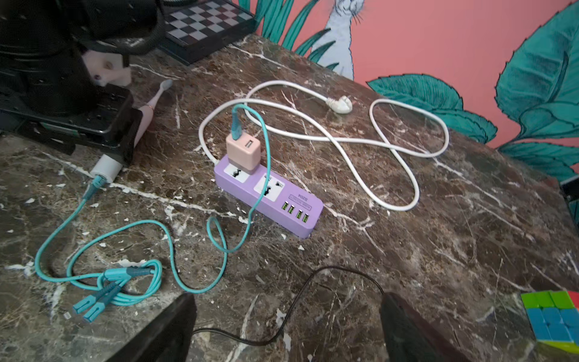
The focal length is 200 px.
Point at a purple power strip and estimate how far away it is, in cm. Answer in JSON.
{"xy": [288, 205], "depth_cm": 27.5}
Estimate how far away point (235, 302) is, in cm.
23.3
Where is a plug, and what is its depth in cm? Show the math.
Position in the image: (244, 148)
Opposite edges: (234, 165), (251, 136)
Size in pixels = sqrt((251 - 234)**2 + (165 - 136)**2) = 34 px
Physical size ~ 4.6 cm
Depth = focal length * physical size / size in pixels = 200 * 4.6 / 34 = 27.1 cm
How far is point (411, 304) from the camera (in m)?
0.27
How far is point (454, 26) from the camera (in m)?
0.42
